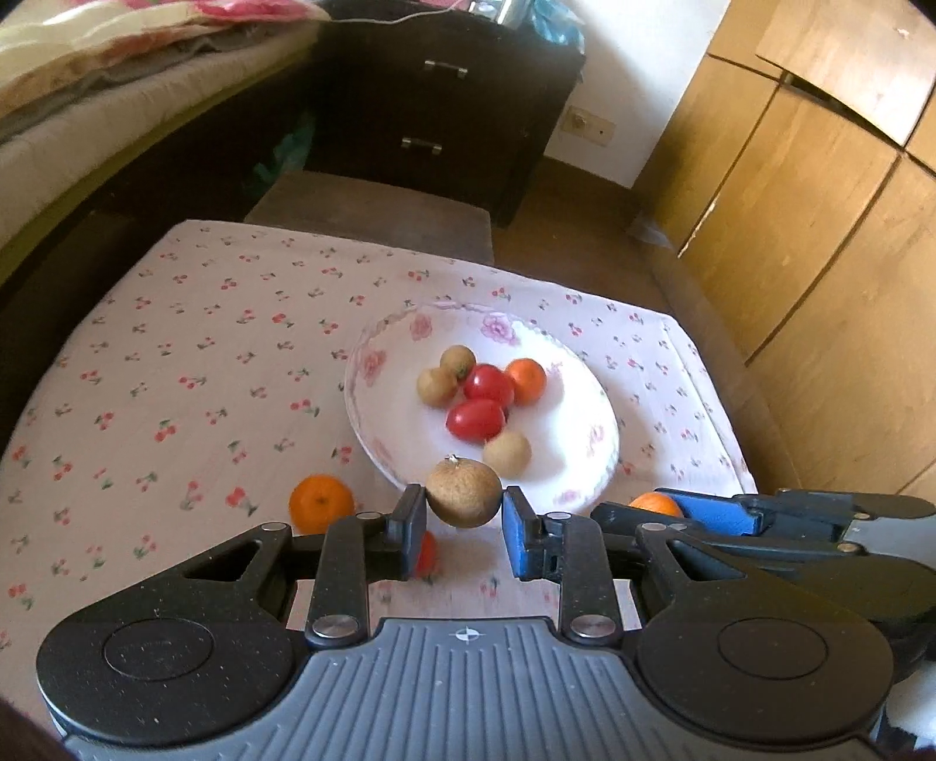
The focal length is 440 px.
If depth keying removed only the more distant of the red tomato located at (475, 421) and the brown fruit located at (463, 490), would the brown fruit located at (463, 490) disappear from the picture?
No

Would cropping away the right half of this picture keep the part of the cherry-print cloth located at (174, 426) in view?
Yes

